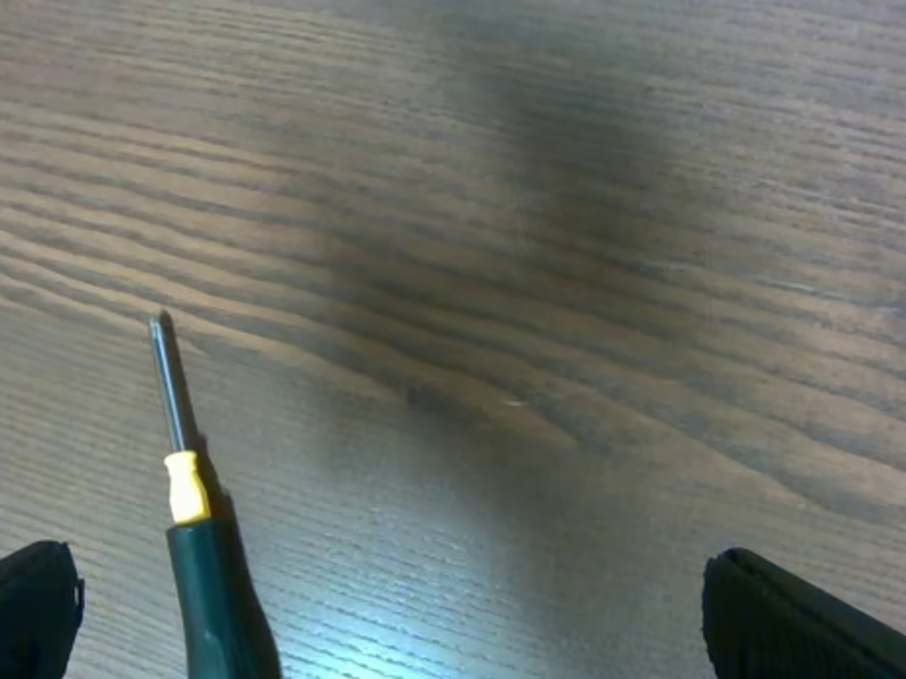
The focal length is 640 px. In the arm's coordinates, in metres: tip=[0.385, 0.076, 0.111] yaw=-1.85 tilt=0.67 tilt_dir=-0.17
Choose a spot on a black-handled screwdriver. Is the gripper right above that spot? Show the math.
Black-handled screwdriver: pixel (233, 658)
Going straight down, the gripper lands at: (418, 531)
Error right in the picture: about -0.057 m
Error up in the picture: about -0.038 m
Picture right, in the arm's axes = (cos(yaw), sin(yaw)) = (cos(-1.85), sin(-1.85)) = (-0.276, -0.961)
Picture up, in the arm's axes = (-sin(yaw), cos(yaw)) = (0.961, -0.276)
Move = error right * picture right + error up * picture up = -0.057 * (-0.276, -0.961) + (-0.038) * (0.961, -0.276) = (-0.021, 0.065) m
New position = tip + move = (0.385, 0.076) + (-0.021, 0.065) = (0.364, 0.141) m
Distance to move = sqrt((-0.021)^2 + 0.065^2) = 0.068 m
Lined up (within 0.02 m)? 0.068 >= 0.02, so no
